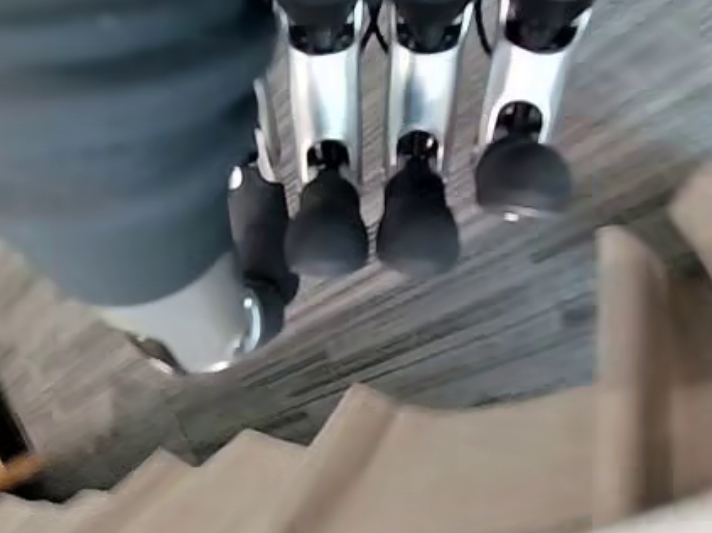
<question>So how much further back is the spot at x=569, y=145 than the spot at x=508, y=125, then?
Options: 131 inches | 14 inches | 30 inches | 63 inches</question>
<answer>14 inches</answer>
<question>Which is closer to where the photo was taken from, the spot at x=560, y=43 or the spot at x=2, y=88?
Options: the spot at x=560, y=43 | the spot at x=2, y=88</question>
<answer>the spot at x=2, y=88</answer>
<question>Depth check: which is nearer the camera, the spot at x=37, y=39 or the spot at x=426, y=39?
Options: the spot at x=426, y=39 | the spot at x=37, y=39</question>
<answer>the spot at x=37, y=39</answer>
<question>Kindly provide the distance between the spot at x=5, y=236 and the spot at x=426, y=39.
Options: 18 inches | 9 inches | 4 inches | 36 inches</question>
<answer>4 inches</answer>
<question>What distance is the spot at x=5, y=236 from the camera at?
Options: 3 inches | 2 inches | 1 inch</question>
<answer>3 inches</answer>
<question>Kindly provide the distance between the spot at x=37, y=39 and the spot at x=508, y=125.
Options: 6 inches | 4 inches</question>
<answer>4 inches</answer>
